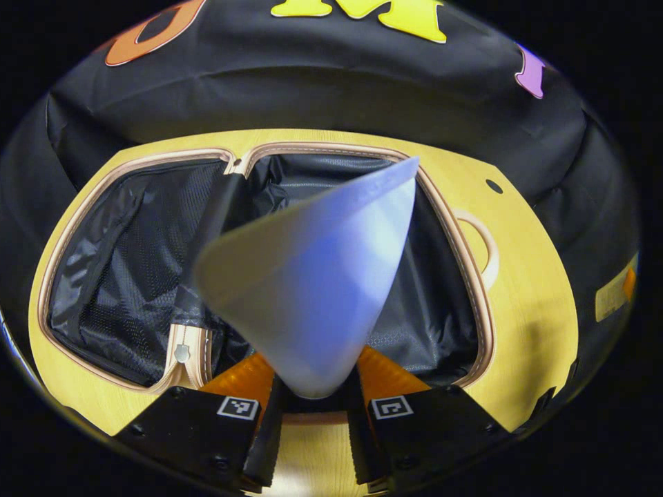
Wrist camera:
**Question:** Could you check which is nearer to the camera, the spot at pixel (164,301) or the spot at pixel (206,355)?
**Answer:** the spot at pixel (206,355)

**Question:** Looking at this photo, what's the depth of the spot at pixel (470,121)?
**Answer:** 0.358 meters

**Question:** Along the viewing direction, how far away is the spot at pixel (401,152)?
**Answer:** 0.264 meters

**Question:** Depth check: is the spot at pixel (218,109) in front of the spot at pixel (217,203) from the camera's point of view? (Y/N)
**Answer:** N

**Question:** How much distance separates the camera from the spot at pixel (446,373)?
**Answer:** 0.149 meters

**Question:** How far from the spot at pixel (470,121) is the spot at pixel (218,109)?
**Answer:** 0.567 meters

